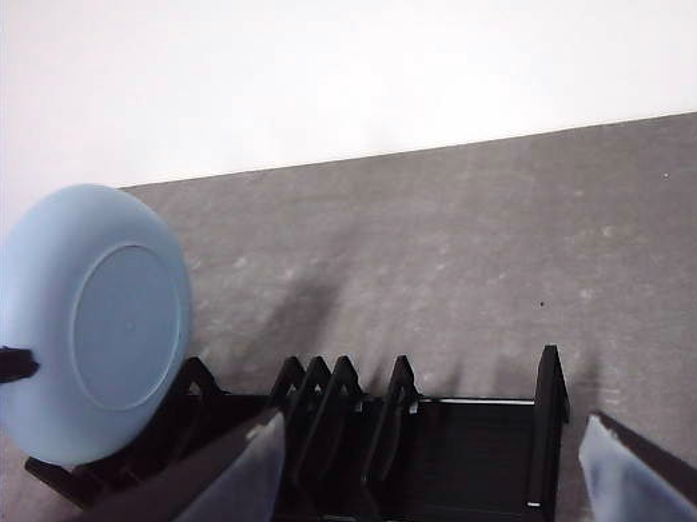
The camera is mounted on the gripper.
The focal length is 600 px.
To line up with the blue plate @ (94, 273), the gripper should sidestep left.
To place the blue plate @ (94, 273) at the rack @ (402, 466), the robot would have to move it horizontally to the right in the image.
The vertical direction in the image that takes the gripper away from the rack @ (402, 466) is up.
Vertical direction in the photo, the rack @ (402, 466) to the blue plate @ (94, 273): up.
